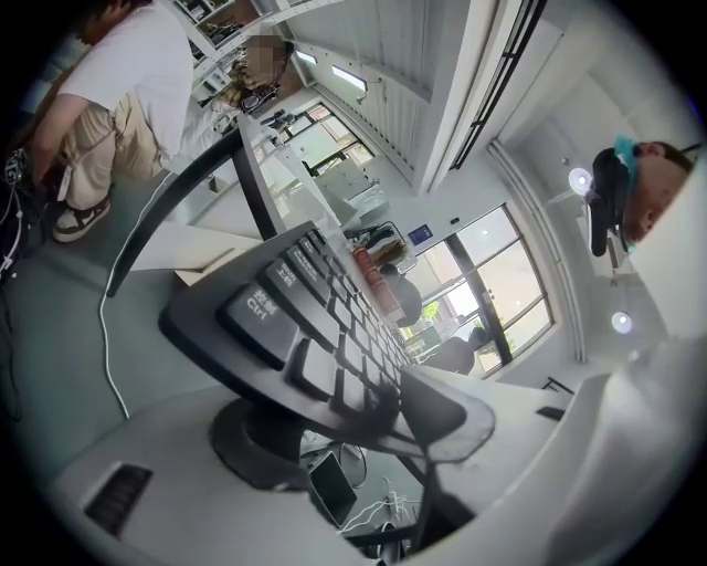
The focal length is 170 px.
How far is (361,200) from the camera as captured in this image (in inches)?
115.96

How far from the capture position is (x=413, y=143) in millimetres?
2451

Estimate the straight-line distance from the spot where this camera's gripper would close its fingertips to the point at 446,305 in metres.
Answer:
3.84

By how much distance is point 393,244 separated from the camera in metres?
2.85

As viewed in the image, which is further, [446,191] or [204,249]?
[446,191]

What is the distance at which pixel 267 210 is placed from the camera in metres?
0.13

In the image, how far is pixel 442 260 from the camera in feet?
10.99

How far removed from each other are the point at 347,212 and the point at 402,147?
6.543 feet

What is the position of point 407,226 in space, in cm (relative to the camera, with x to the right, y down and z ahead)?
(104.4, -122.1, 315.7)

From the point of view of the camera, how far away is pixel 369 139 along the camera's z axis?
3337 mm

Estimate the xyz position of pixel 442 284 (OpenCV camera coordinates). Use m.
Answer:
(1.881, -0.049, 3.355)

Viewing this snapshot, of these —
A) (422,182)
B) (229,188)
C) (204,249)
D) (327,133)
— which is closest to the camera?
(229,188)

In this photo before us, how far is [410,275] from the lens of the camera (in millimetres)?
3441

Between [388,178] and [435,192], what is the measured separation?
106.4 cm

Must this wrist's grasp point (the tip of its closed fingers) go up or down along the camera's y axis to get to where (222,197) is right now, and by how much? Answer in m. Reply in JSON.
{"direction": "up", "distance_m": 0.321}

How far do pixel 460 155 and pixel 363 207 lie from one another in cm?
234.5

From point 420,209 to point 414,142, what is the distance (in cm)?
131.4

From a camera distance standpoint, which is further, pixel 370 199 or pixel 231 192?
pixel 370 199

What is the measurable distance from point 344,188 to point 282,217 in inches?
133.74

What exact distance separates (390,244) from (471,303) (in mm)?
2295

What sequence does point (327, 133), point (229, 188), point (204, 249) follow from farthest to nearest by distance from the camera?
1. point (327, 133)
2. point (204, 249)
3. point (229, 188)

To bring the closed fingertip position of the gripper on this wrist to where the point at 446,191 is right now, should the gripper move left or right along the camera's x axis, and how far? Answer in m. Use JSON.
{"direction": "right", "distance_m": 1.972}

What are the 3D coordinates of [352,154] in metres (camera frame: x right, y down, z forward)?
(-0.049, -3.362, 3.577)

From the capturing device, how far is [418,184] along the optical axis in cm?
280.6

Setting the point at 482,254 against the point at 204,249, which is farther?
the point at 482,254

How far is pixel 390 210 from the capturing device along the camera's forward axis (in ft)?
10.48

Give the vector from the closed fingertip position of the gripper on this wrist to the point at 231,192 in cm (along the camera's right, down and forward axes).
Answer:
(-37.2, -33.1, 27.9)
